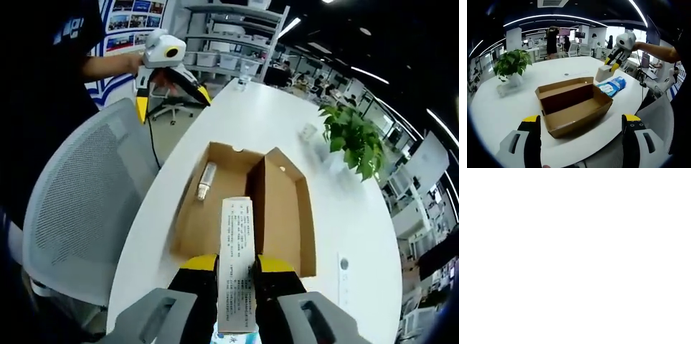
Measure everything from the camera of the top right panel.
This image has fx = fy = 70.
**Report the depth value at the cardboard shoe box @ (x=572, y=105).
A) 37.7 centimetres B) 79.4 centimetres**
A

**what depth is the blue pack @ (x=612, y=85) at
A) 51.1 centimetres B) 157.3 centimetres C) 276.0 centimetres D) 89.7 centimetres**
A

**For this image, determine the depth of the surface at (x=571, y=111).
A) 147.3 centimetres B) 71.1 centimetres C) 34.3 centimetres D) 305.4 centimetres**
C

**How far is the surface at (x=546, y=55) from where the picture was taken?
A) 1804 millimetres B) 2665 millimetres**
B

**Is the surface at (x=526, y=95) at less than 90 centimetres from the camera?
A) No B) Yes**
B

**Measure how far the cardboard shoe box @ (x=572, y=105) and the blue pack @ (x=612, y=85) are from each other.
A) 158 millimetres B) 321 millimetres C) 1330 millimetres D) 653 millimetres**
B

